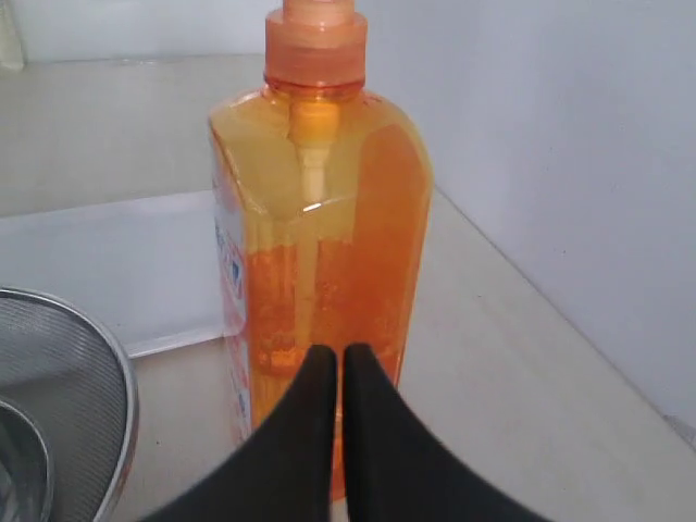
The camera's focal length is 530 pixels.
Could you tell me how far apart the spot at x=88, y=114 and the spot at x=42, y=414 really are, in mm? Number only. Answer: 530
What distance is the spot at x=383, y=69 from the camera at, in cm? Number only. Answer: 64.8
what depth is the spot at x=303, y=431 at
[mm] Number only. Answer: 81
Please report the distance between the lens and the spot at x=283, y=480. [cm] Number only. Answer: 6.9
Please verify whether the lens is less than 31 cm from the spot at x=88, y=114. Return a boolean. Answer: False
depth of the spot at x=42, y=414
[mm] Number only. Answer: 237
